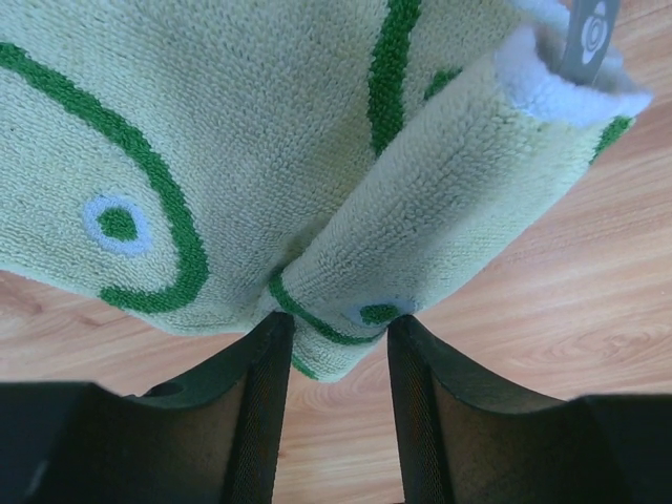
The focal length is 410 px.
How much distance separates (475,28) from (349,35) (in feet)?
0.083

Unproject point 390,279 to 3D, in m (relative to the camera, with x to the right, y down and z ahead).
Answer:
(0.012, 0.007, 0.108)

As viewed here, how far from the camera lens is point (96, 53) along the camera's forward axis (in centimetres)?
8.2

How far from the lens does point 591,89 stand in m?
0.069

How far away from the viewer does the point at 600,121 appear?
73mm

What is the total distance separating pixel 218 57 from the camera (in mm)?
81

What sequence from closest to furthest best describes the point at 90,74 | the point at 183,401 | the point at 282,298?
the point at 183,401
the point at 90,74
the point at 282,298

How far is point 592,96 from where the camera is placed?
69 millimetres

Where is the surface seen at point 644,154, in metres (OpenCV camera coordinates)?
(0.083, -0.028, 0.111)

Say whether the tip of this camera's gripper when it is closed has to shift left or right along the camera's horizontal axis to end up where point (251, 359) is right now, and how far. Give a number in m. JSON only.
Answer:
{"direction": "left", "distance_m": 0.019}

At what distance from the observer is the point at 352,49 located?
3.23 inches

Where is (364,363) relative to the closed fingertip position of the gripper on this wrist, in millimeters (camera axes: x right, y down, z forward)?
(11, 28, 34)

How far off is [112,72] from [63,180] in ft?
0.106

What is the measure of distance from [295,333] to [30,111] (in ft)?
0.297

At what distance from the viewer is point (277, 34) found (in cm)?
7.8

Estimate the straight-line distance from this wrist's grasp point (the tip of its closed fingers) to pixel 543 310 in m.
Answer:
0.079

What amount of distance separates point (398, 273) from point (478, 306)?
0.064 meters

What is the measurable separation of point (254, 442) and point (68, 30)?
0.295 feet

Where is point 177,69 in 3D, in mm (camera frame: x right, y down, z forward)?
(-34, -38, 83)

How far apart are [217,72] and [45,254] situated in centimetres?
7.2

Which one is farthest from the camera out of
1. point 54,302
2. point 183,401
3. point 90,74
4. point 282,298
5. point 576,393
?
point 576,393

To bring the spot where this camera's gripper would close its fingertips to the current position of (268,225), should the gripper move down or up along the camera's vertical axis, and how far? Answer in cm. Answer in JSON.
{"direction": "up", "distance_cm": 2.8}

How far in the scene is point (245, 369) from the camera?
0.085 metres

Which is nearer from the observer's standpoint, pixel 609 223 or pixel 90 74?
pixel 90 74

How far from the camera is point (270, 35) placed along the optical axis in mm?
78

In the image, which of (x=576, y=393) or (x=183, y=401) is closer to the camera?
(x=183, y=401)

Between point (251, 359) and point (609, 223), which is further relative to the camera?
point (609, 223)
